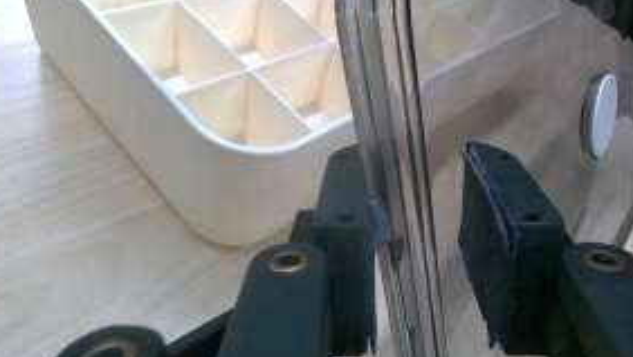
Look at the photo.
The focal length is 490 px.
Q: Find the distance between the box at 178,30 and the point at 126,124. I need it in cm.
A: My estimate is 7.2 cm.
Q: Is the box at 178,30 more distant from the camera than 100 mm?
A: yes
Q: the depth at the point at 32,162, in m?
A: 0.238 m or so.
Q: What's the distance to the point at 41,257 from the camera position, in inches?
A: It's roughly 8.3 in from the lens.
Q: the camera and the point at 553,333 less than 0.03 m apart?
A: no
